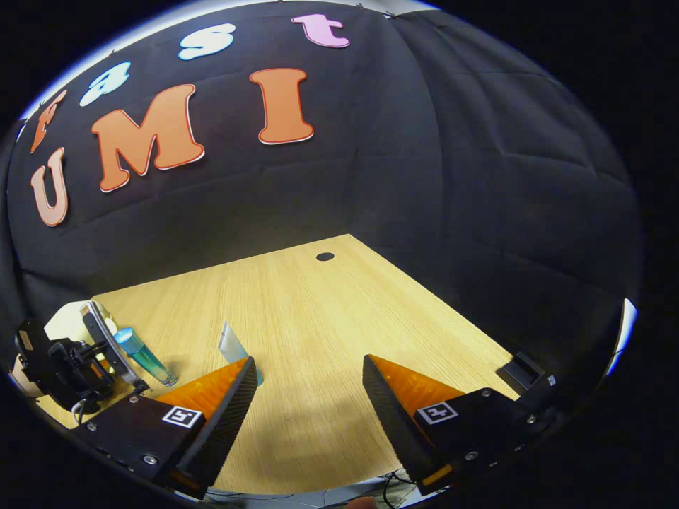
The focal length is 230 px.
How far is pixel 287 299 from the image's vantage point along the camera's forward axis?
0.47m

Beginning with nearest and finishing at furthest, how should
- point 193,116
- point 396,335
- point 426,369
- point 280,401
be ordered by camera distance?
point 280,401 → point 426,369 → point 396,335 → point 193,116

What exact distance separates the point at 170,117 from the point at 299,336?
0.68 m

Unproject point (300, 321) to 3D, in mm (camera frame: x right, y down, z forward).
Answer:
(-68, 140, 397)

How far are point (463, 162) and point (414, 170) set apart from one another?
0.576ft

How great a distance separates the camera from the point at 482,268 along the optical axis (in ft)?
1.95

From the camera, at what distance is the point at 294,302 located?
17.77 inches

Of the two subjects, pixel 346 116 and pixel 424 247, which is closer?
pixel 346 116

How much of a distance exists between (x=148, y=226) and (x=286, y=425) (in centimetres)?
66.7

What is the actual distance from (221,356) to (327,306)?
22.9 centimetres

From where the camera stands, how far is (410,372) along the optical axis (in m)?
0.11

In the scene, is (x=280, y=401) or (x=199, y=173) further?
(x=199, y=173)

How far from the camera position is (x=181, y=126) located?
390 millimetres

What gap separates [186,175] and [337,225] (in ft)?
1.66

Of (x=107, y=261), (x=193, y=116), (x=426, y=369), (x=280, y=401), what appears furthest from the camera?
(x=107, y=261)

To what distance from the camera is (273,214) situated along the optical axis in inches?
25.46

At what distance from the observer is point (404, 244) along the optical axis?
0.80 metres

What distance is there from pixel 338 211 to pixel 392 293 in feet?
1.27

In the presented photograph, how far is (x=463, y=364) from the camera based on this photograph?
259 millimetres

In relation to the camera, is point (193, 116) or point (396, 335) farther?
point (193, 116)

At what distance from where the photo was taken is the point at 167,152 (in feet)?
1.34

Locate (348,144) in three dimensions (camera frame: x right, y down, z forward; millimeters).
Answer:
(40, -381, 621)

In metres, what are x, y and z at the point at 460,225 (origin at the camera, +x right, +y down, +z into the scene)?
(0.370, -0.099, 0.615)
